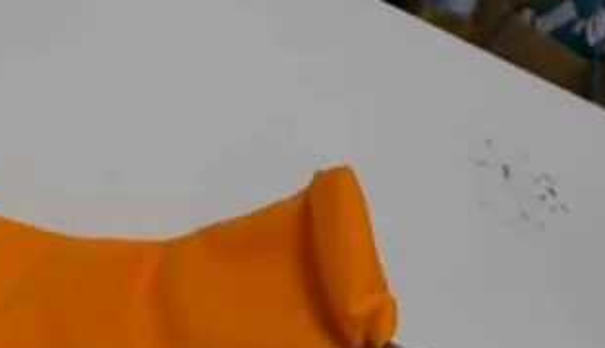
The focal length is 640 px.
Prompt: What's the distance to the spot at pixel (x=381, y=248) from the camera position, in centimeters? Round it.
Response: approximately 42 cm

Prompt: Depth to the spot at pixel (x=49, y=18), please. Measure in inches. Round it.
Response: approximately 15 in

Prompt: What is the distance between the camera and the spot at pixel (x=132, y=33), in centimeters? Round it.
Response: approximately 41 cm

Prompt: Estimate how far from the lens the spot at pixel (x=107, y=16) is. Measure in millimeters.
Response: approximately 405 mm

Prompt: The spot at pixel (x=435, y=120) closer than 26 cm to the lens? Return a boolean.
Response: false

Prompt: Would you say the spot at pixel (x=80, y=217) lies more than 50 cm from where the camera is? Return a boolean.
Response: false

